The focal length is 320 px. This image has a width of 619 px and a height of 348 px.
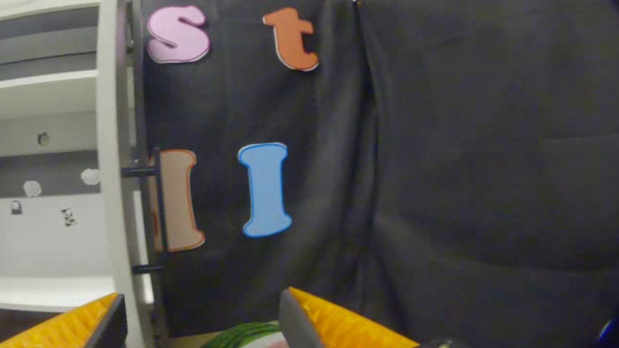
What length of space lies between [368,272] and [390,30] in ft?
3.32

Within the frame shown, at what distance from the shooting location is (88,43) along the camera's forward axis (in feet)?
1.71

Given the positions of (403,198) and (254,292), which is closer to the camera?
(254,292)

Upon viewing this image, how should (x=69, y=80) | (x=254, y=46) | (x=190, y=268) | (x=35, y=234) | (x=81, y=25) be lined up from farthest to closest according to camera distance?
(x=254, y=46), (x=190, y=268), (x=35, y=234), (x=81, y=25), (x=69, y=80)

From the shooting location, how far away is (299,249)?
983 millimetres

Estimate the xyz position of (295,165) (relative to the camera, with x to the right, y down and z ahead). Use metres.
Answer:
(-0.043, -0.029, 0.971)

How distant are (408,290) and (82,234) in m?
1.02

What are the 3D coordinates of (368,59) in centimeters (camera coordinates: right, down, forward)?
(26.0, -49.4, 114.5)

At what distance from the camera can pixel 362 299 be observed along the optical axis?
1.13m

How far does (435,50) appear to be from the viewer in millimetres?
912

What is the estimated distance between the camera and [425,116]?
0.97 meters

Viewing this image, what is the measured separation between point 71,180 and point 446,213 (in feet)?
3.46

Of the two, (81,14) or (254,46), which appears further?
(254,46)

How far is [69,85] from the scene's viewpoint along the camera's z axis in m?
0.39

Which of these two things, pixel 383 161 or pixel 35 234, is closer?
pixel 35 234

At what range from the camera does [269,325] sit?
0.74 meters

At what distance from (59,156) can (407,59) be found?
3.698ft

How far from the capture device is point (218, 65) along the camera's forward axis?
2.734 feet

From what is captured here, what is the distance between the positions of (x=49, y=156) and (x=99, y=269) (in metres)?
0.35

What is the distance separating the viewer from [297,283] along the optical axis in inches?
38.93

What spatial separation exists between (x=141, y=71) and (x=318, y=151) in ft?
2.22

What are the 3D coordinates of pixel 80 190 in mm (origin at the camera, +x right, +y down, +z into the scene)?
(-528, 50, 581)

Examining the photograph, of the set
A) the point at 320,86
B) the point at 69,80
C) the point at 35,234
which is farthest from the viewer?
the point at 320,86
